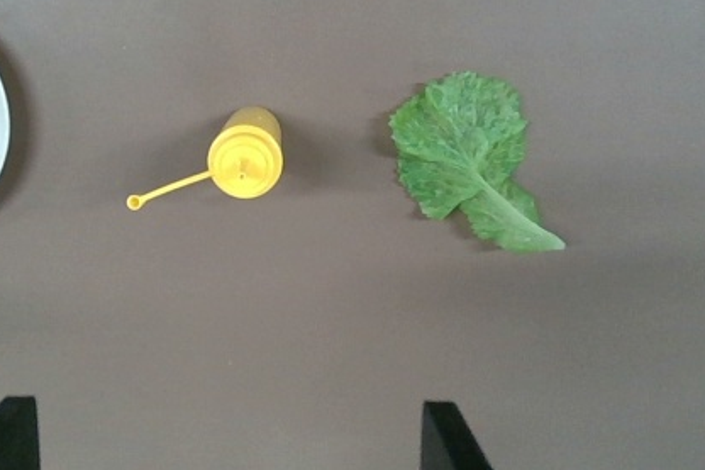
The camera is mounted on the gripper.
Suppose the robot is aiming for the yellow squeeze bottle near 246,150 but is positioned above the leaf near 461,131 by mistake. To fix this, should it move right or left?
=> left
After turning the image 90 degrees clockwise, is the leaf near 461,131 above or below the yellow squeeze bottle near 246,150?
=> below
